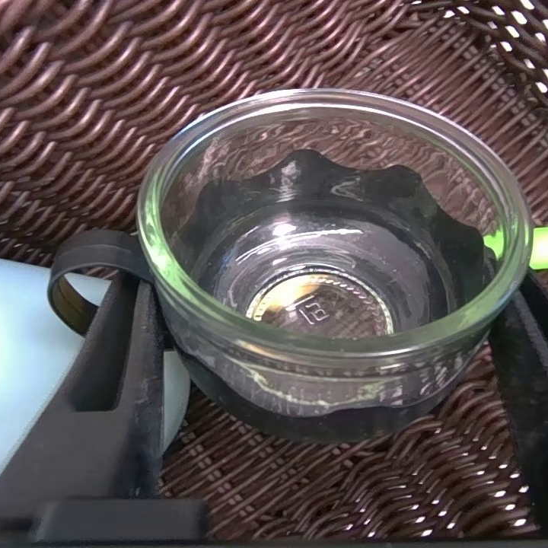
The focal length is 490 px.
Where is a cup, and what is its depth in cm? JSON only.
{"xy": [326, 199], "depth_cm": 11.7}
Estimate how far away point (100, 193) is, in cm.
17.8
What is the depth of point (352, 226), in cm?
11.8
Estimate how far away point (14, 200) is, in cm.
15.9
